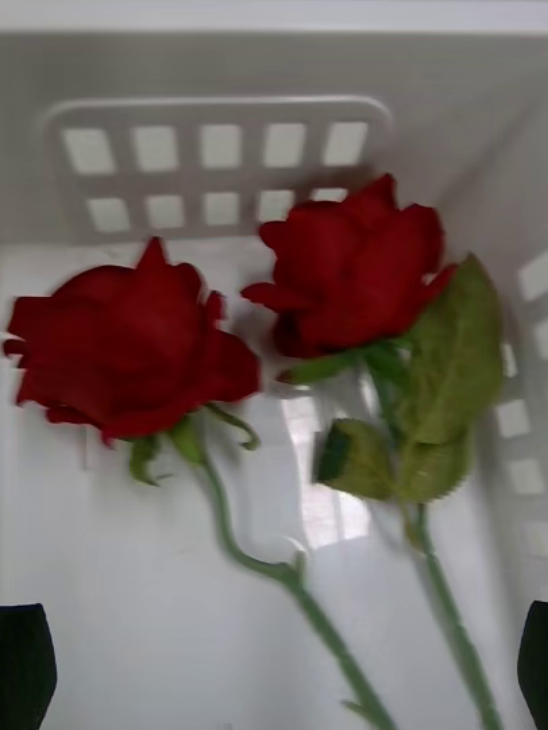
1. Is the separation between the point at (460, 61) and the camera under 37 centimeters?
Yes
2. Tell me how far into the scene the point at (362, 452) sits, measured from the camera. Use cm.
It's about 22.0 centimeters away.
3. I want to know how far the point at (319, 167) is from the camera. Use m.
Depth: 0.225 meters.
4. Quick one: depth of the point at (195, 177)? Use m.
It's 0.221 meters away.
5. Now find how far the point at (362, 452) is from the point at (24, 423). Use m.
Approximately 0.145 meters.
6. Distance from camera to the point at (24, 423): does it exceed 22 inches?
No
